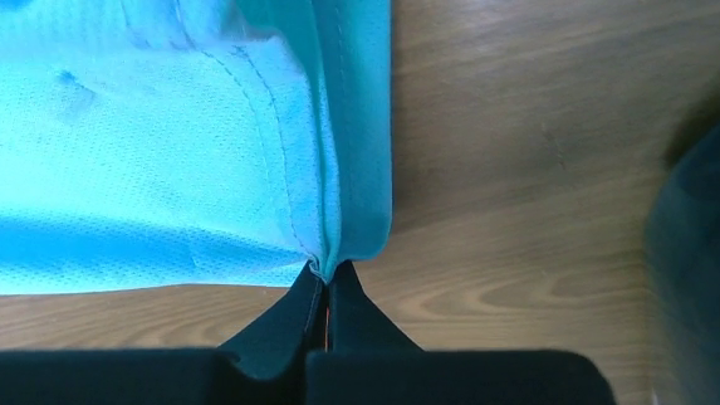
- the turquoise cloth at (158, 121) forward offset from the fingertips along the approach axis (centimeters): 1.4
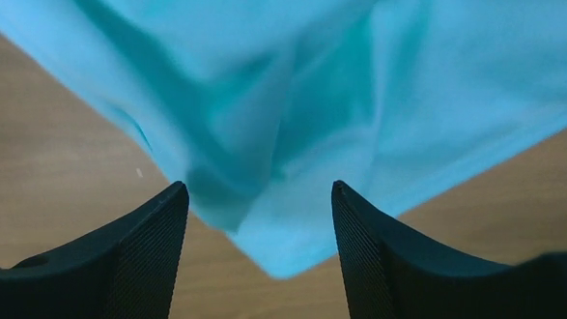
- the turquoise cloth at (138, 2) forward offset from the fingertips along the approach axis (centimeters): 5.3
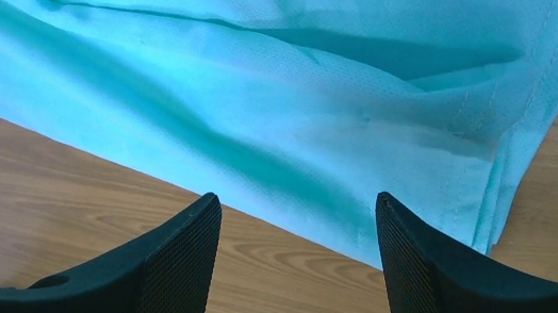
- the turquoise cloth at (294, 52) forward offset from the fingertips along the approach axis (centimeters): 5.6
